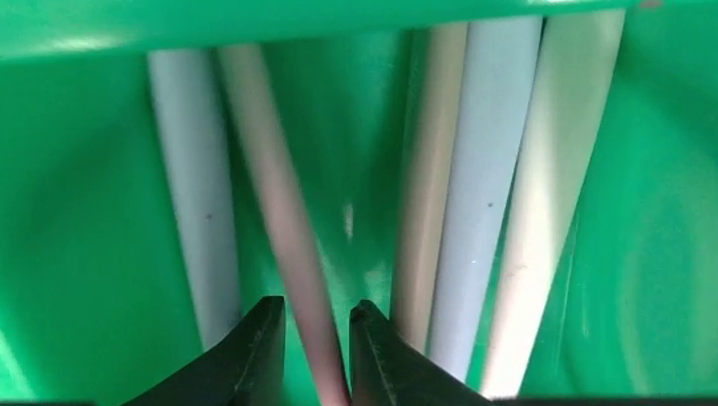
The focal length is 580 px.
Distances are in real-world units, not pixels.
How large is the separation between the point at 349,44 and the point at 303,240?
0.143 feet

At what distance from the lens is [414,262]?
12.5cm

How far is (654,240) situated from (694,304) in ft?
0.05

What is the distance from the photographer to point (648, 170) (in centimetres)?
11.0

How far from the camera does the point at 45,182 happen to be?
80 mm

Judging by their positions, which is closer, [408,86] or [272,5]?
[272,5]

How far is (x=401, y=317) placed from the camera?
0.13 metres

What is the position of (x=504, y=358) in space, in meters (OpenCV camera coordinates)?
(0.036, 0.039, 0.142)

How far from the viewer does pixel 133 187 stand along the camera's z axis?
0.356ft

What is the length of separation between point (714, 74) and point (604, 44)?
2.6 centimetres

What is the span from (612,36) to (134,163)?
0.306ft

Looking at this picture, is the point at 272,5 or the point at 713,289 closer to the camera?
the point at 272,5

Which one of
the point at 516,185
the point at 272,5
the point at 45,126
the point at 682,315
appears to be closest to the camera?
the point at 272,5

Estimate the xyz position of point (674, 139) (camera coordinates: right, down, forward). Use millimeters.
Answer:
(54, -11, 101)

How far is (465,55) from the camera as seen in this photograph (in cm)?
10.7

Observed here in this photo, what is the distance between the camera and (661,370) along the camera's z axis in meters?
0.11

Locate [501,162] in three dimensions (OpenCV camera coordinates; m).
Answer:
(0.027, -0.008, 0.114)

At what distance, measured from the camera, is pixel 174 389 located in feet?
0.27

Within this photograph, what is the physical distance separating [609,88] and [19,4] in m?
0.11

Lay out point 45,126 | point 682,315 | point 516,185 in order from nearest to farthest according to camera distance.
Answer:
point 45,126
point 682,315
point 516,185

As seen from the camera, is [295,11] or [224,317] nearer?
[295,11]

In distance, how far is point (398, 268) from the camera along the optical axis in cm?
13.0
